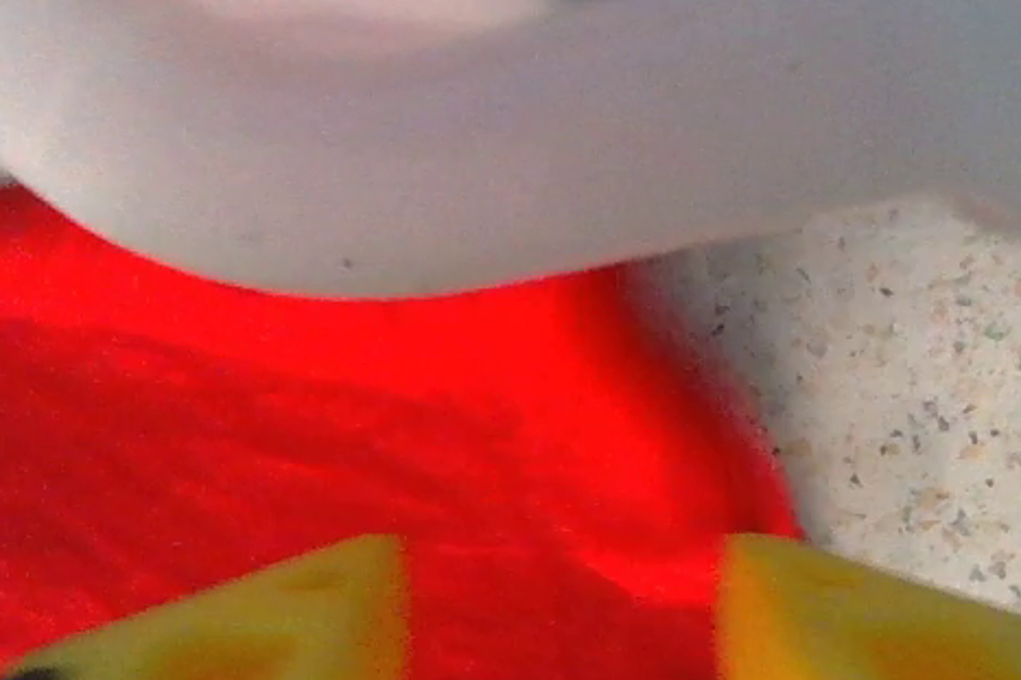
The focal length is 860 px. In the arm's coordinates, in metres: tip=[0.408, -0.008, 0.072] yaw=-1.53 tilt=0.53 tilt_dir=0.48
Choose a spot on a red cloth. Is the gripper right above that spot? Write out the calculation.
Red cloth: at (95, 434)
Where the gripper would land: (642, 470)
Offset right in the image ≈ -0.114 m
Offset up in the image ≈ 0.003 m
Image right, in the arm's axes = (cos(yaw), sin(yaw)) = (cos(-1.53), sin(-1.53)) = (0.041, -0.999)
Image up, in the arm's axes = (-sin(yaw), cos(yaw)) = (0.999, 0.041)
Move = offset right · image right + offset up · image up = -0.114 · (0.041, -0.999) + 0.003 · (0.999, 0.041) = (-0.002, 0.114) m
Goal = tip + move = (0.408, -0.008) + (-0.002, 0.114) = (0.406, 0.106) m
Length of the move = √((-0.002)² + 0.114²) = 0.114 m
Lined up (within 0.02 m)? 0.114 ≥ 0.02, so no
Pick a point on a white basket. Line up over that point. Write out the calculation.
White basket: at (318, 12)
Where the gripper would land: (642, 470)
Offset right in the image ≈ -0.052 m
Offset up in the image ≈ 0.079 m
Image right, in the arm's axes = (cos(yaw), sin(yaw)) = (cos(-1.53), sin(-1.53)) = (0.041, -0.999)
Image up, in the arm's axes = (-sin(yaw), cos(yaw)) = (0.999, 0.041)
Move = offset right · image right + offset up · image up = -0.052 · (0.041, -0.999) + 0.079 · (0.999, 0.041) = (0.077, 0.055) m
Goal = tip + move = (0.408, -0.008) + (0.077, 0.055) = (0.485, 0.047) m
Length of the move = √(0.077² + 0.055²) = 0.095 m
Lined up before the move (within 0.02 m)? 0.095 ≥ 0.02, so no
